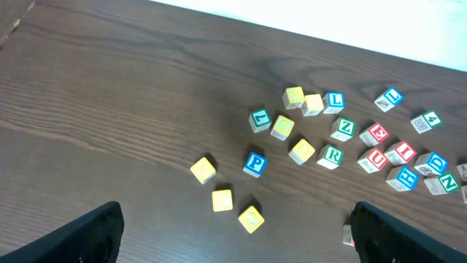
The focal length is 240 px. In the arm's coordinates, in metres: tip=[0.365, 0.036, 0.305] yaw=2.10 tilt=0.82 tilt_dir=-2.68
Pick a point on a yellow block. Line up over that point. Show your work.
Yellow block: at (222, 204)
Where the gripper would land: (219, 220)
Error right in the picture ≈ 0.004 m
Error up in the picture ≈ 0.022 m
Picture right, in the arm's axes = (cos(yaw), sin(yaw)) = (cos(2.10), sin(2.10)) = (-0.505, 0.863)
Picture up, in the arm's axes = (-sin(yaw), cos(yaw)) = (-0.863, -0.505)
Move = error right × picture right + error up × picture up = 0.004 × (-0.505, 0.863) + 0.022 × (-0.863, -0.505) = (-0.021, -0.008) m
New position = tip + move = (0.365, 0.036) + (-0.021, -0.008) = (0.344, 0.028) m
Distance to move = √((-0.021)² + (-0.008)²) = 0.022 m
Lined up before the move (within 0.02 m)? 0.022 ≥ 0.02, so no
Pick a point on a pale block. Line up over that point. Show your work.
Pale block: at (292, 97)
Where the gripper would land: (219, 220)
Error right in the picture ≈ 0.127 m
Error up in the picture ≈ 0.213 m
Picture right, in the arm's axes = (cos(yaw), sin(yaw)) = (cos(2.10), sin(2.10)) = (-0.505, 0.863)
Picture up, in the arm's axes = (-sin(yaw), cos(yaw)) = (-0.863, -0.505)
Move = error right × picture right + error up × picture up = 0.127 × (-0.505, 0.863) + 0.213 × (-0.863, -0.505) = (-0.248, 0.002) m
New position = tip + move = (0.365, 0.036) + (-0.248, 0.002) = (0.117, 0.038) m
Distance to move = √((-0.248)² + 0.002²) = 0.248 m
Lined up before the move (within 0.02 m)? 0.248 ≥ 0.02, so no
